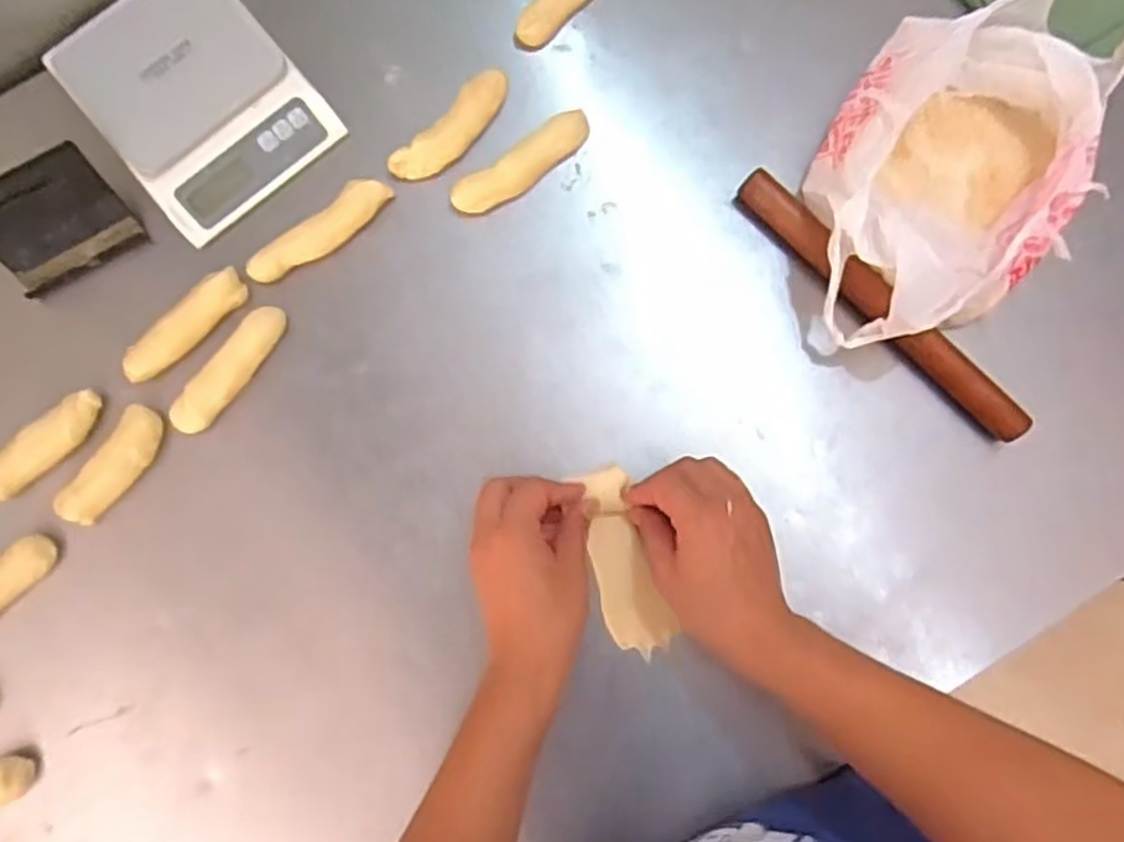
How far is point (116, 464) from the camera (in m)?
0.57
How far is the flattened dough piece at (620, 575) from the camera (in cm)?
56.5
